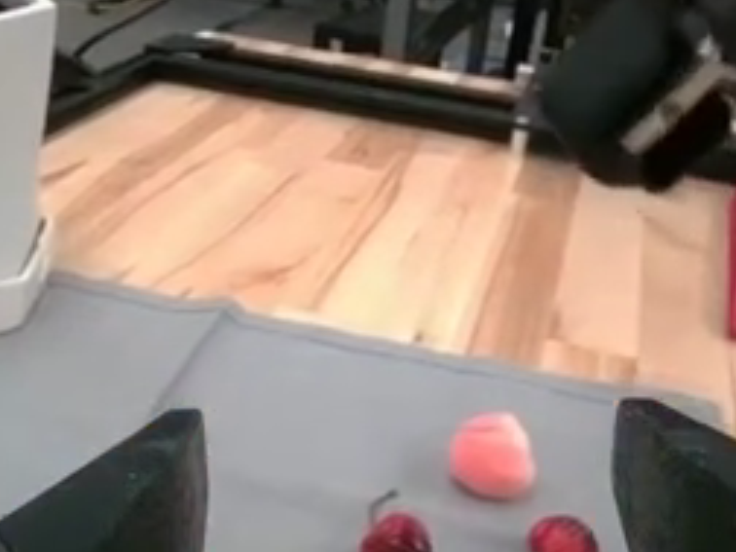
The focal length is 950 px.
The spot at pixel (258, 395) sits 40.0 centimeters from the camera.
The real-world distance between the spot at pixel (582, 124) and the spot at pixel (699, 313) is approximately 31.1 centimeters.
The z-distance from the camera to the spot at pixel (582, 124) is 24.2 centimeters.
